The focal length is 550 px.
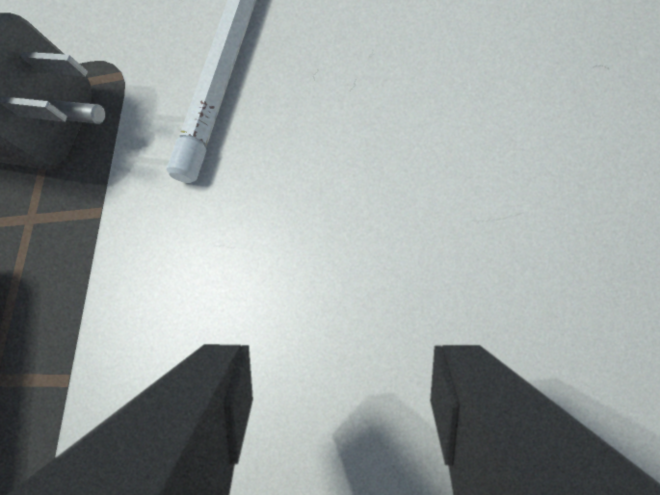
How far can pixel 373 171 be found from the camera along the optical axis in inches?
4.94

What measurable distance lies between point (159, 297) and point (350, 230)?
4.8 cm

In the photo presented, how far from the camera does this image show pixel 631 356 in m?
0.098

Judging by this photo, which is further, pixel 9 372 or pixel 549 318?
pixel 9 372

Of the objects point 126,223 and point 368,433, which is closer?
point 368,433

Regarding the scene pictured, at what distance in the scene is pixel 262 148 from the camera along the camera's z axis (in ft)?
0.449

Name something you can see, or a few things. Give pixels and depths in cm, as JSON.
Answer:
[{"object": "charger", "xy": [34, 82], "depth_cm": 14.0}, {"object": "pencil", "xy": [211, 88], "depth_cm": 14.0}]

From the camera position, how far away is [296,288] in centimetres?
12.1

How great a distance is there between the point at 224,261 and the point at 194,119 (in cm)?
3.7

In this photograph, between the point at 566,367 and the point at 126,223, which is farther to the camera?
the point at 126,223

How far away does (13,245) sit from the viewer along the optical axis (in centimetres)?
15.0

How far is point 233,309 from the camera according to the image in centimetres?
12.4

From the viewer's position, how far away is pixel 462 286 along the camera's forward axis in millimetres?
111

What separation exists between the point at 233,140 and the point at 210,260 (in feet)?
0.105

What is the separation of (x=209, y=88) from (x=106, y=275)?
53 mm

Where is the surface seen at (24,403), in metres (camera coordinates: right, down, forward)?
(-0.073, 0.037, 0.132)

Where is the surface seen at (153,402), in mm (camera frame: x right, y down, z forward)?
(-22, 19, 68)

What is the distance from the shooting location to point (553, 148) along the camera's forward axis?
0.115 metres
